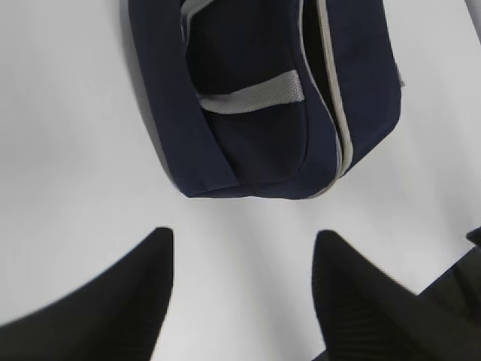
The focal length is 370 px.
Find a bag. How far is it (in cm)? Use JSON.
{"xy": [273, 94], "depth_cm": 25.1}
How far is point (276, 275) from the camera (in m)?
0.461
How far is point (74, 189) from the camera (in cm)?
37.6
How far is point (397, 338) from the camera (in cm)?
6.4
